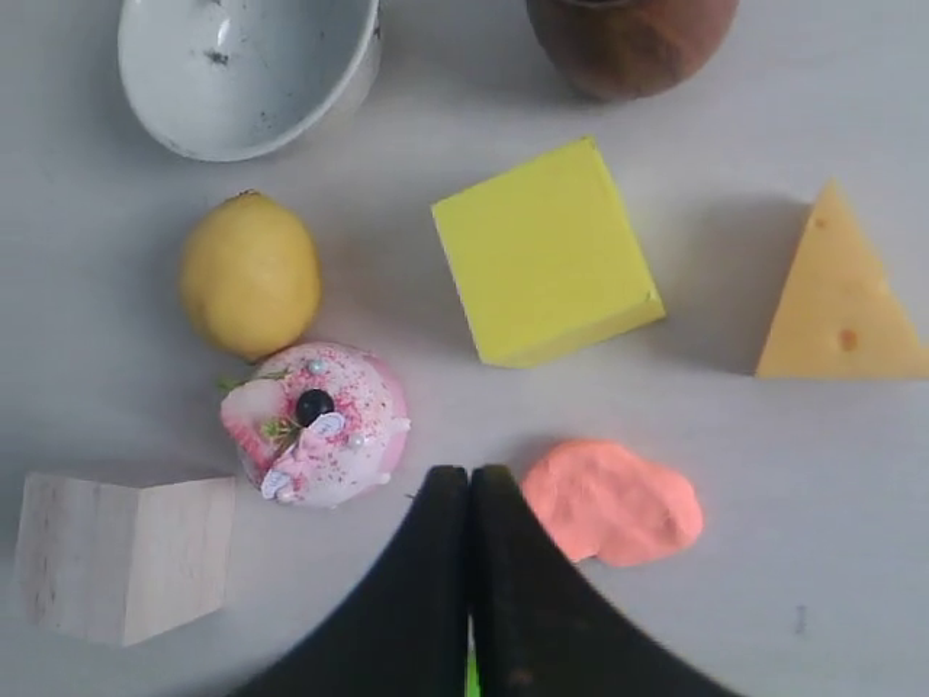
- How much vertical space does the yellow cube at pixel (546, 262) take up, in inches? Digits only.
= 2.5
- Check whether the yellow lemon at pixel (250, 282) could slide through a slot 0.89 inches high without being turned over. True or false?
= false
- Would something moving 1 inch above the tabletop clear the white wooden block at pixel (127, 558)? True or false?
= false
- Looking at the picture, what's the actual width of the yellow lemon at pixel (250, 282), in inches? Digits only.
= 2.5
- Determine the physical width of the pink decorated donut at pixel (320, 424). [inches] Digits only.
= 2.8
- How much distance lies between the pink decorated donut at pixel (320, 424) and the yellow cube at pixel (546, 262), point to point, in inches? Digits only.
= 4.3
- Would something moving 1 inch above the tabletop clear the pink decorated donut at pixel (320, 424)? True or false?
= false
